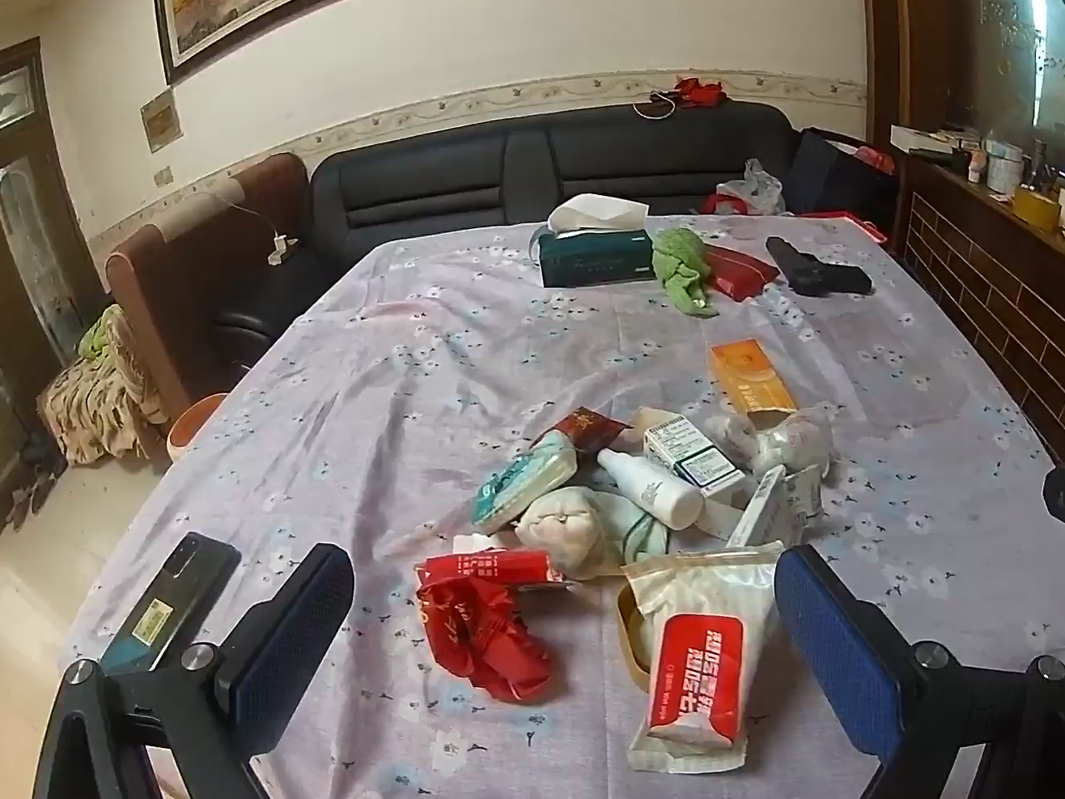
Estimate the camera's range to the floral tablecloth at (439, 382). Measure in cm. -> 48.6
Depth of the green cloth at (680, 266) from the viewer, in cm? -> 55.9
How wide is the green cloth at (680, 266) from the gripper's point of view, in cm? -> 6.7
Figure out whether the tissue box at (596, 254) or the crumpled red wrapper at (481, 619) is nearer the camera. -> crumpled red wrapper
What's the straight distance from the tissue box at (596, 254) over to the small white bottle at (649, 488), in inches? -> 14.6
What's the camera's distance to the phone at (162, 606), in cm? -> 27.0
